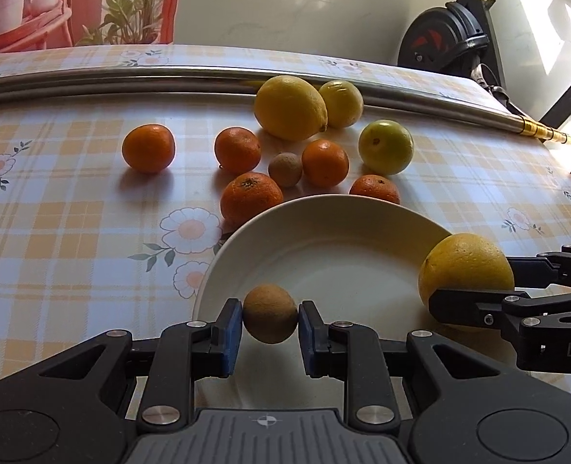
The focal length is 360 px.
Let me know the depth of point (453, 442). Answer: 5 cm
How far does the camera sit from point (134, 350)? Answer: 9 cm
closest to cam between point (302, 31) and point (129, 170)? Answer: Point (129, 170)
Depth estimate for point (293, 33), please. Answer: 133 cm
